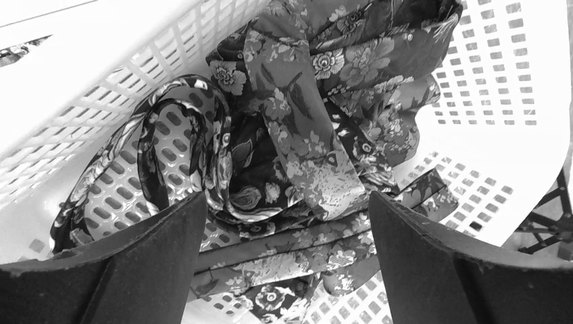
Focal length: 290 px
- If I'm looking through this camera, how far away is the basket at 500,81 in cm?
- The basket at 500,81 sits about 21.6 cm away.
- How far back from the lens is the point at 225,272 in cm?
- Somewhere near 20.5 cm.
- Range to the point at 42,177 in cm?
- Looks like 14.4 cm.
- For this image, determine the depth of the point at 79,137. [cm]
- 13.1 cm from the camera.
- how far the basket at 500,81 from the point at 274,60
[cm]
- About 18.1 cm.
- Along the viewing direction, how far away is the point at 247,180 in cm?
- Roughly 17.5 cm from the viewpoint.
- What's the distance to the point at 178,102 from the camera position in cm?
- Approximately 15.8 cm.
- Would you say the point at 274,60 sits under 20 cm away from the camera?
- yes
